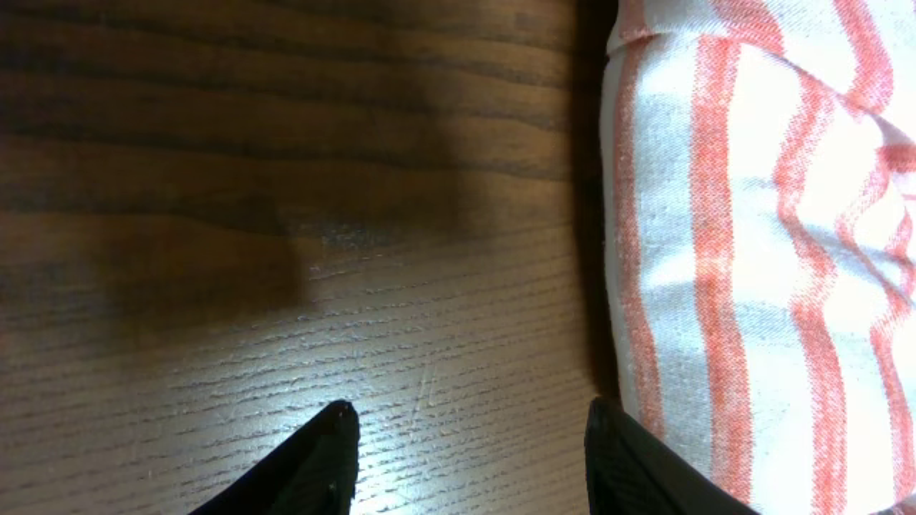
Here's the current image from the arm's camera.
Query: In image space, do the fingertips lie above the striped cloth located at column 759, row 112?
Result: no
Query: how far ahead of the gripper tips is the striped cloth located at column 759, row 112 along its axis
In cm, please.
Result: 6.3 cm
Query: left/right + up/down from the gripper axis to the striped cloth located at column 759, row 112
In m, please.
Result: 0.083 m right, 0.052 m up
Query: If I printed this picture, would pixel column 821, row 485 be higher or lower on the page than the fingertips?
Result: lower
